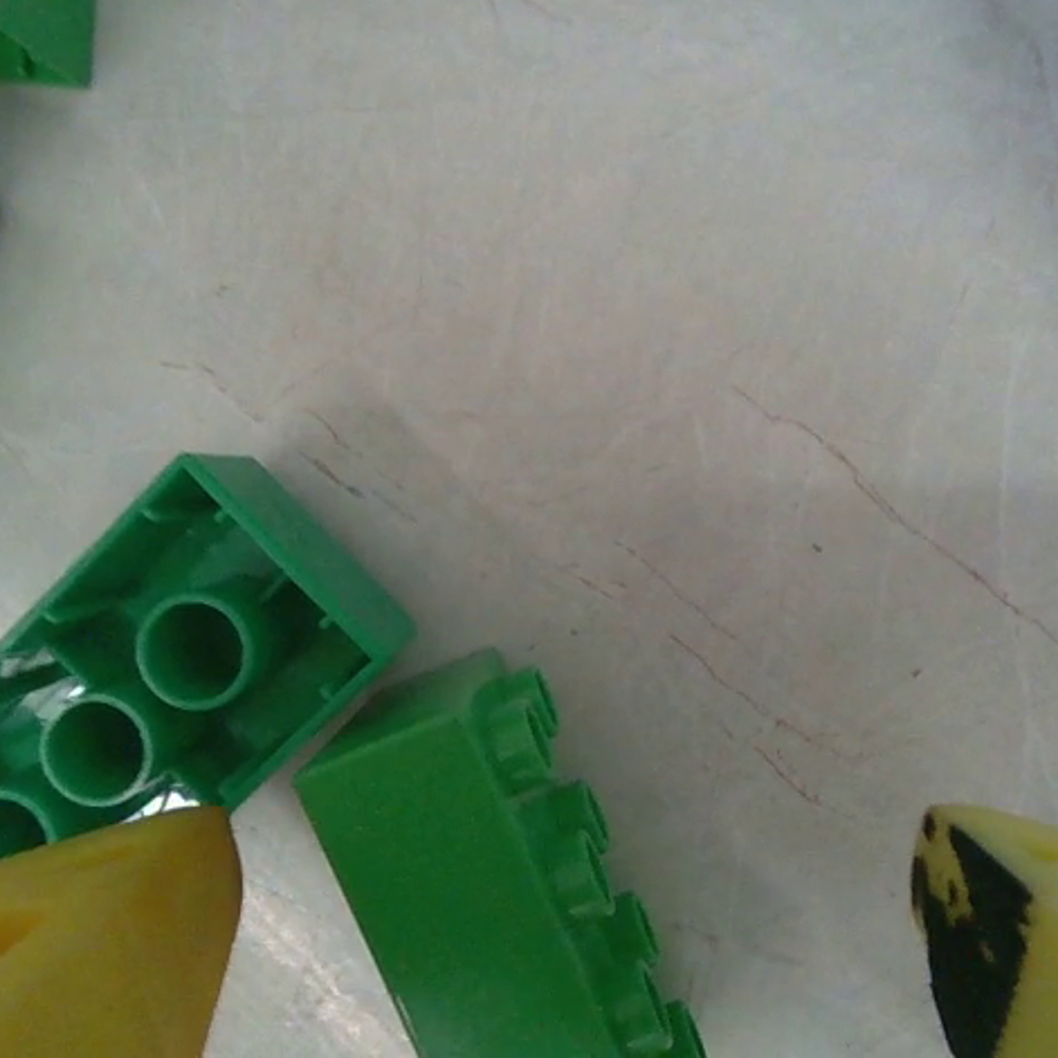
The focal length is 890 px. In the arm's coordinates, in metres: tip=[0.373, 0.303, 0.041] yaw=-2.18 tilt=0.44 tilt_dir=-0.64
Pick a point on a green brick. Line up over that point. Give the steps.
Green brick: at (25, 764)
Where the gripper would land: (576, 854)
Error right in the picture ≈ -0.066 m
Error up in the picture ≈ 0.006 m
Picture right, in the arm's axes = (cos(yaw), sin(yaw)) = (cos(-2.18), sin(-2.18)) = (-0.572, -0.820)
Picture up, in the arm's axes = (-sin(yaw), cos(yaw)) = (0.820, -0.572)
Move = error right * picture right + error up * picture up = -0.066 * (-0.572, -0.820) + 0.006 * (0.820, -0.572) = (0.043, 0.051) m
Target = tip + move = (0.373, 0.303) + (0.043, 0.051) = (0.416, 0.354) m
Distance to move = sqrt(0.043^2 + 0.051^2) = 0.067 m
Already lined up (within 0.02 m)? 0.067 >= 0.02, so no
